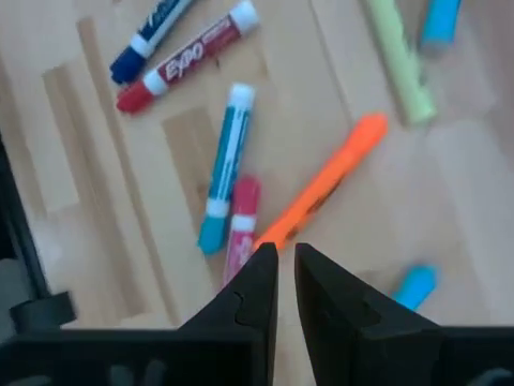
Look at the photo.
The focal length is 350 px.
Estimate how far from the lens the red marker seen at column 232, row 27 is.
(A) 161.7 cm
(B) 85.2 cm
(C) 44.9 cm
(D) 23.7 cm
D
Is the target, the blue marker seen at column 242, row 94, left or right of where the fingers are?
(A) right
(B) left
B
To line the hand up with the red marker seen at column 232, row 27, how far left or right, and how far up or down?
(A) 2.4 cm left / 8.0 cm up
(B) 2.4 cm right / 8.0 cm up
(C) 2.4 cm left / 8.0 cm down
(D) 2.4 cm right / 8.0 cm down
A
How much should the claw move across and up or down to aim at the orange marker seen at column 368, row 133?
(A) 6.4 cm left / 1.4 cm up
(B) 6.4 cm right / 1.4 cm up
B
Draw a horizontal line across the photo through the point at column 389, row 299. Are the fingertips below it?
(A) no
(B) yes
A
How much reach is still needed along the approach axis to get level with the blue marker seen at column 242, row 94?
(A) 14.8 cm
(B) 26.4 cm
A
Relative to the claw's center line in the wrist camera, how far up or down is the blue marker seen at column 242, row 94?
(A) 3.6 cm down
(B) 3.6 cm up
B
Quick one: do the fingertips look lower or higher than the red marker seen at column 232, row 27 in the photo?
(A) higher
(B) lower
B
